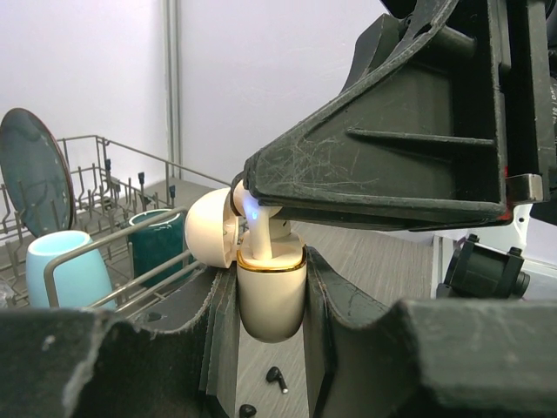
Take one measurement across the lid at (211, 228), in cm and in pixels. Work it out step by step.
Actual span ≈ 1.7 cm
Opposite edges: (185, 228), (238, 228)
Span in pixels = 238 - 185 = 53 px
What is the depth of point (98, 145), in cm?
75.4
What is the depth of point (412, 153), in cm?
11.6
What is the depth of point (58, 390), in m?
0.03
